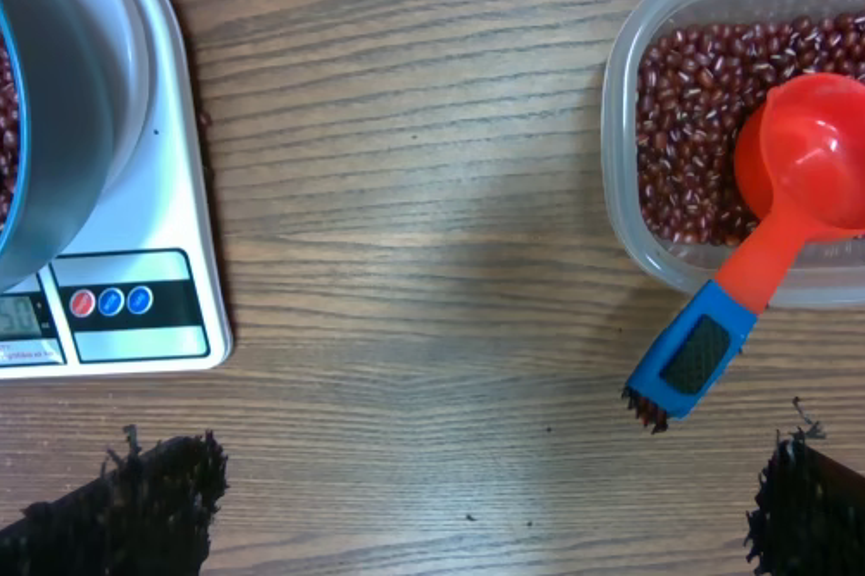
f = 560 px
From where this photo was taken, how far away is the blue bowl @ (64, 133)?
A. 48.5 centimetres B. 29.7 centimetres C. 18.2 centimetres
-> C
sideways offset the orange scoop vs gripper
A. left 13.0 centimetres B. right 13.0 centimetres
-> B
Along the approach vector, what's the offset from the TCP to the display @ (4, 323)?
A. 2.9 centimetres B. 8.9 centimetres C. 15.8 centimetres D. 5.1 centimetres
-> C
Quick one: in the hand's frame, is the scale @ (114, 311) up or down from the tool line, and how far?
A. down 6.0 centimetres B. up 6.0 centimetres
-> A
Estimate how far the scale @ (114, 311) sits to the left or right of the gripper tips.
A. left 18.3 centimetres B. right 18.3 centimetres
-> A
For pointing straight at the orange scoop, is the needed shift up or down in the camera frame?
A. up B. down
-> A
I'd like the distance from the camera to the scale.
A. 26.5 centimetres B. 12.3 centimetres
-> A
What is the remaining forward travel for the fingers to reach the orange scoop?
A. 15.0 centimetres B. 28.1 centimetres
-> A
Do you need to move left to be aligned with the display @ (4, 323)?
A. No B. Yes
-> B
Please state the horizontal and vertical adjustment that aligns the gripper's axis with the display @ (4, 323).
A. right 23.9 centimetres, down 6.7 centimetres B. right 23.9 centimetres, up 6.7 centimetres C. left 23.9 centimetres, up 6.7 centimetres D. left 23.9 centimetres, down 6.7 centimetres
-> D
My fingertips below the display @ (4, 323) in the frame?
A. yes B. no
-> A
